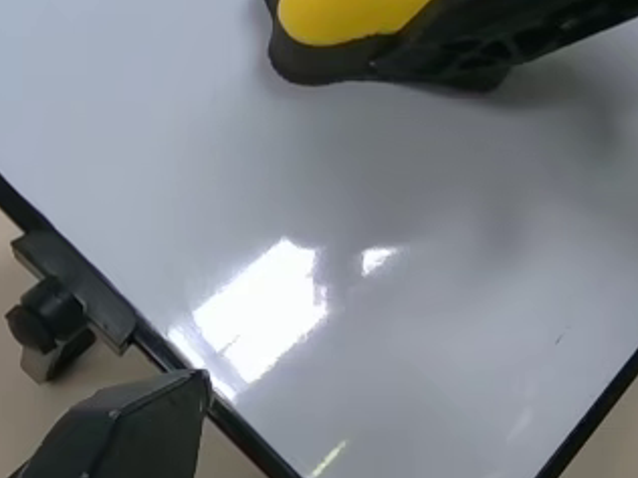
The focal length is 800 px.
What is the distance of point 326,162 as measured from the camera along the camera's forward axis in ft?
0.685

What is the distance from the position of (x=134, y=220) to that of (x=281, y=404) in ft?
0.179

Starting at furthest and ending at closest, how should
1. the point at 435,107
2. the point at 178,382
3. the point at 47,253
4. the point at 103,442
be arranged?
the point at 435,107
the point at 47,253
the point at 178,382
the point at 103,442

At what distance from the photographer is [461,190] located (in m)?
0.215

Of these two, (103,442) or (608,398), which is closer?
(103,442)

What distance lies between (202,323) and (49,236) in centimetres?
3.8

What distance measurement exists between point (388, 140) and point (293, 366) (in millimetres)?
67

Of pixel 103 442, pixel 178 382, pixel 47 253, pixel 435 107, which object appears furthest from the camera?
pixel 435 107

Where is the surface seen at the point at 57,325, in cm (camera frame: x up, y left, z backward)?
(-1.9, 5.5, -17.5)

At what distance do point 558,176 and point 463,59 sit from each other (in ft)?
0.149

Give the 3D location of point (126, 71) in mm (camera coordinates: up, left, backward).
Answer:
(40, 46, -204)

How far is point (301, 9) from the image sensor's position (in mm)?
203

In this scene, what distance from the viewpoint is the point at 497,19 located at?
0.621 feet

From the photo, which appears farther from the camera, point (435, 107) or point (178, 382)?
point (435, 107)

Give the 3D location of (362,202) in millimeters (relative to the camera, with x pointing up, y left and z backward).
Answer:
(9, -11, -207)

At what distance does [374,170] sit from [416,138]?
1.6 cm

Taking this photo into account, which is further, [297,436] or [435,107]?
[435,107]

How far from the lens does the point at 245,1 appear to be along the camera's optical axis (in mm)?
220

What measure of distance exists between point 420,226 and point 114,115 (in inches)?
3.13

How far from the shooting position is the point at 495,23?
190 mm

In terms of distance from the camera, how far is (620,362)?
207 millimetres

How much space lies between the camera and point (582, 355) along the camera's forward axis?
205 millimetres

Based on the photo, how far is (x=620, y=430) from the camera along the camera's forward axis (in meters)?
0.202
